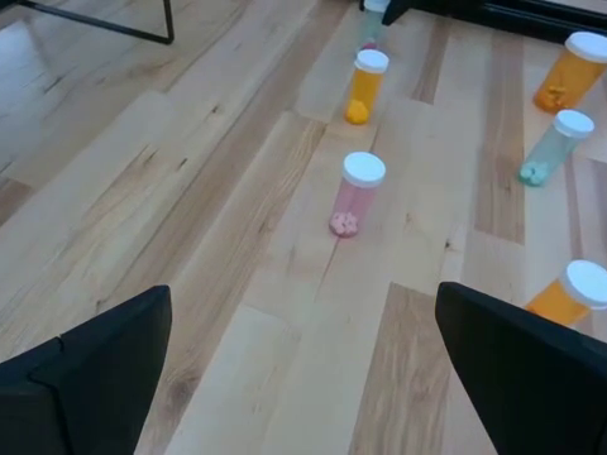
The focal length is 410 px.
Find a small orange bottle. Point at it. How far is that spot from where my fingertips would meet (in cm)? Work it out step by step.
Where the fingertips would meet: pixel (303, 303), depth: about 11.0 cm
Small orange bottle: pixel (372, 61), depth: about 34.1 cm
Forward = object depth - fingertip depth = 34.1 - 11.0 = 23.1 cm
Right of the fingertips: about 7.9 cm
Down from the fingertips: about -16.1 cm
Distance = sqrt(forward^2 + right^2 + down^2) = sqrt(23.1^2 + 7.9^2 + (-16.1)^2) = 29.2 cm
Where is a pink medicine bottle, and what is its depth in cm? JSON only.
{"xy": [364, 166], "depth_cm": 25.8}
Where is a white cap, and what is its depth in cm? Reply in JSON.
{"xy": [588, 44], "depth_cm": 37.8}
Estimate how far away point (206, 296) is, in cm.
26.2
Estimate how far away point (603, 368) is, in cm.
6.1
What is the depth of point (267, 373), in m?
0.235
